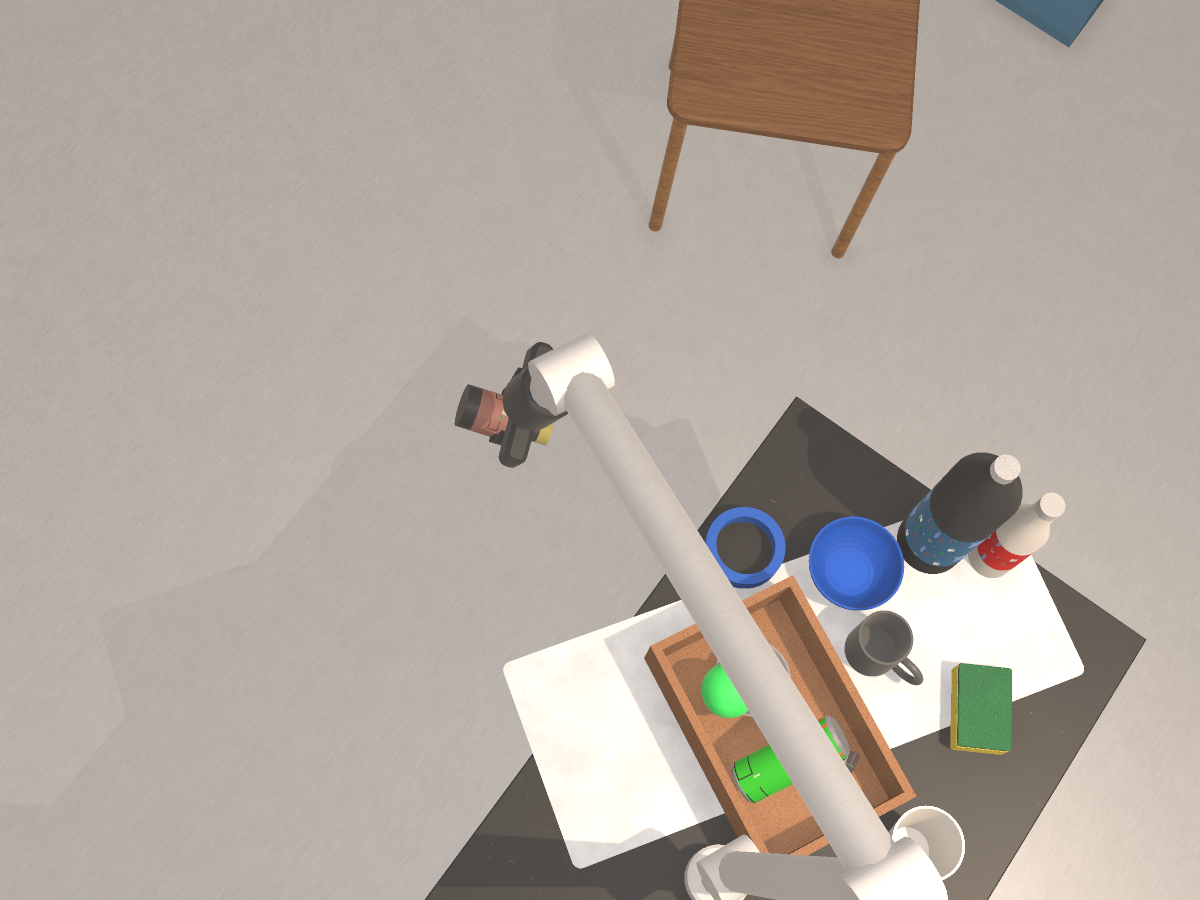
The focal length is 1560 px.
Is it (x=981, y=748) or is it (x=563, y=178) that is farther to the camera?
(x=563, y=178)

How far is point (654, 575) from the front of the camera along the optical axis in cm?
296.5

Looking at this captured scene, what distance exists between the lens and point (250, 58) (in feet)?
10.676

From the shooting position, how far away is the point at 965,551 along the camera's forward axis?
1918mm

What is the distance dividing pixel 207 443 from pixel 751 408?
105.5cm

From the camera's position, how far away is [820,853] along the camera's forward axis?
6.221 feet

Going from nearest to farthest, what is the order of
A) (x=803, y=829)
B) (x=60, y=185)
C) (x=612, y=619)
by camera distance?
(x=803, y=829) → (x=612, y=619) → (x=60, y=185)

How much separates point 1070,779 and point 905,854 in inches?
73.39

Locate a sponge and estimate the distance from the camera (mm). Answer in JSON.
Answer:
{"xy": [981, 709], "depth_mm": 1932}

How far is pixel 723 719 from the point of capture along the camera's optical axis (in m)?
1.936

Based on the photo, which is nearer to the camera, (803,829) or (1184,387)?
(803,829)

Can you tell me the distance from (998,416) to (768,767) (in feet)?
4.911

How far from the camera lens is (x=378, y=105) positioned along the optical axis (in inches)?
127.64

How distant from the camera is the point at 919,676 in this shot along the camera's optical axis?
191.1 cm

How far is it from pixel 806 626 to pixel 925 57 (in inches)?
73.11

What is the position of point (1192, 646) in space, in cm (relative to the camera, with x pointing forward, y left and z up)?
(300.2, -113.7, -37.7)

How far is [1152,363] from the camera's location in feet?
10.463

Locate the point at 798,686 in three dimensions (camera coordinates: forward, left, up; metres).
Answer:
(1.957, -0.248, -0.296)
